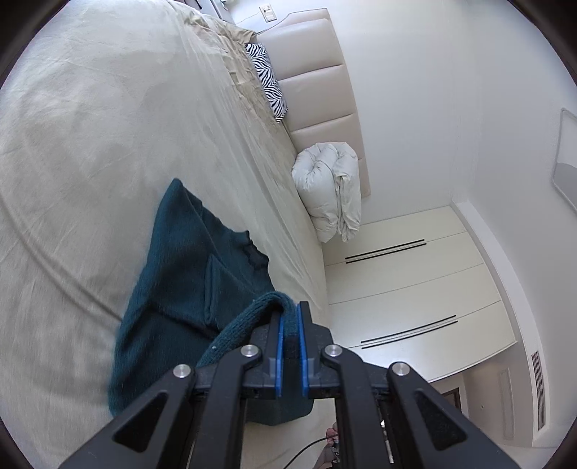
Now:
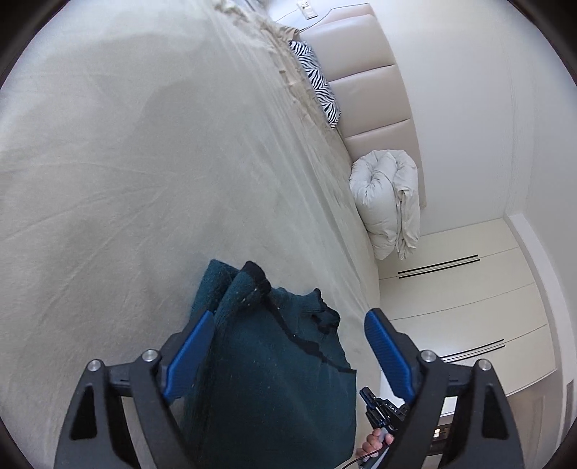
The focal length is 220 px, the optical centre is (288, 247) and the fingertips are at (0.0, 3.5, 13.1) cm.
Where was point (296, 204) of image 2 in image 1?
[231, 172]
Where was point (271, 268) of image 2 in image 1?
[208, 204]
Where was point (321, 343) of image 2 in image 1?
[252, 276]
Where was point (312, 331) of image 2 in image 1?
[243, 262]
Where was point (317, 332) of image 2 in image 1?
[248, 264]
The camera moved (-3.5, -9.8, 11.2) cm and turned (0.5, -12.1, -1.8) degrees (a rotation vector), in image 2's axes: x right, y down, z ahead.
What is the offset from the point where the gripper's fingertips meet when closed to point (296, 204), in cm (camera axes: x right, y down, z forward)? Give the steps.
Same point in image 1: (231, 172)
Lens distortion: too large to triangulate
Estimated depth ≈ 36.9 cm
Right of the camera ≈ 1.5 cm
Down from the camera ≈ -7.3 cm
Offset = (right, down, depth) - fingertips = (1.5, -7.3, 36.9) - (0.0, 3.5, 13.1) = (1.5, -10.8, 23.8) cm
Between the fingers? no
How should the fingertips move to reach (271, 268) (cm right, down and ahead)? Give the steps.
Same point in image 1: (208, 204)
Lens distortion: too large to triangulate
Estimated depth ≈ 25.2 cm
Right of the camera = (x - centre x) * depth / focal length = (271 - 288) * 25.2 / 220 = -1.9 cm
Down from the camera = (y - centre y) * depth / focal length = (268 - 247) * 25.2 / 220 = 2.4 cm
Offset = (right, down, depth) - fingertips = (-1.9, 2.4, 25.2) - (0.0, 3.5, 13.1) = (-1.9, -1.1, 12.1) cm
Between the fingers? no
